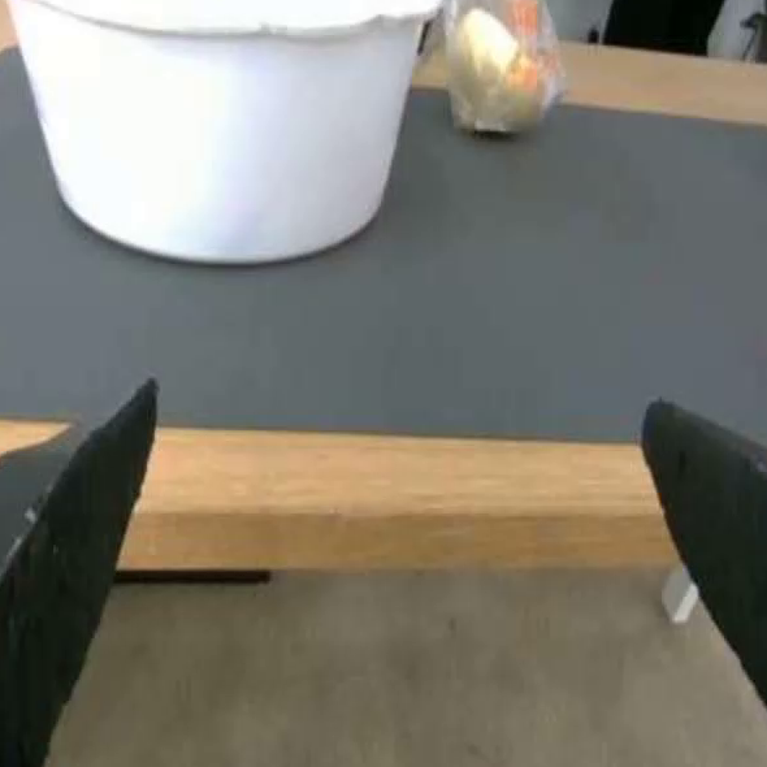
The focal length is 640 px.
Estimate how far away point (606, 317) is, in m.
0.324
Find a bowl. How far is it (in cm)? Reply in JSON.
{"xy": [221, 96], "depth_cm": 26.1}
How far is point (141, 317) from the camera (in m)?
0.279
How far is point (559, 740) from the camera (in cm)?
107.8
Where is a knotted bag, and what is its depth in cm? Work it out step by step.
Location: (499, 50)
Edge pixels: (443, 47), (557, 37)
Span in the image = sqrt((557 - 443)^2 + (47 - 37)^2) = 114 px
Physical span: about 8.7 cm
Depth = focal length * physical span / span in the image = 640 * 8.7 / 114 = 48.8 cm
